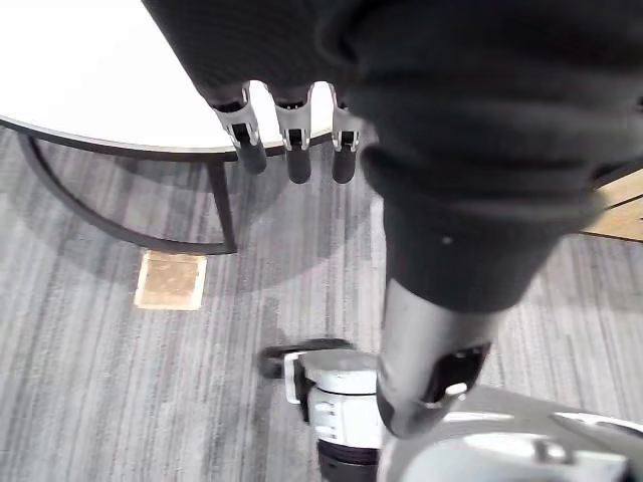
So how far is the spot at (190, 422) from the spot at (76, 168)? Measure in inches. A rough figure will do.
My estimate is 22 inches.
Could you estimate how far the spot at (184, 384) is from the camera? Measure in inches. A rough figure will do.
22 inches, roughly.
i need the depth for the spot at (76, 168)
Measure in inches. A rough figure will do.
Approximately 24 inches.
